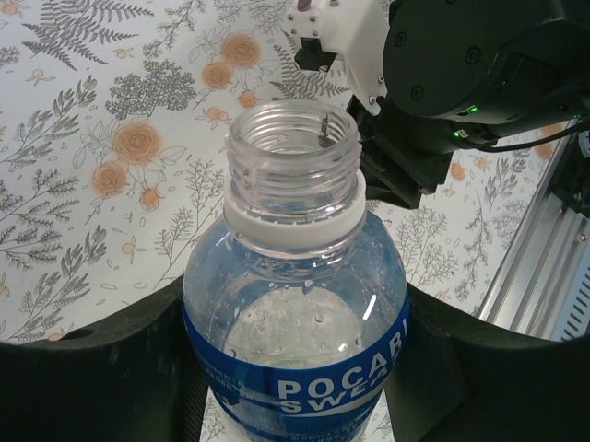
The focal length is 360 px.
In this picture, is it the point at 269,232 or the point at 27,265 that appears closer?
the point at 269,232

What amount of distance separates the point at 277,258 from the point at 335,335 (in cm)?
2.2

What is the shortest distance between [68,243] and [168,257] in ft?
0.267

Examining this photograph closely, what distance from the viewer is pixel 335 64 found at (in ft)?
1.326

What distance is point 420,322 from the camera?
3.49 inches

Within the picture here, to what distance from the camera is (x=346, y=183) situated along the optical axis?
75 millimetres

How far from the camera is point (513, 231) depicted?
1.381 feet

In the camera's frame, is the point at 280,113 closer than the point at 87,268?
Yes

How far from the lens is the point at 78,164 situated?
0.315m

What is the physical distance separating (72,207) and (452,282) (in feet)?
1.238

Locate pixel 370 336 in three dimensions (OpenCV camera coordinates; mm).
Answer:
(18, 27, 83)

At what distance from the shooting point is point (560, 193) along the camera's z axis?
0.447 metres

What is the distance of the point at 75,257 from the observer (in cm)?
30.0

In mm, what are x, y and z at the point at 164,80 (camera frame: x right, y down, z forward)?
(-124, -138, 351)

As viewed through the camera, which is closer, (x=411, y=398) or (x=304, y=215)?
(x=304, y=215)

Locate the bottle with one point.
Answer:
(295, 313)

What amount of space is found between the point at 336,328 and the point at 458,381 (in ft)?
0.086

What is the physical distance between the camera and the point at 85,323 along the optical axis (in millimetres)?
292
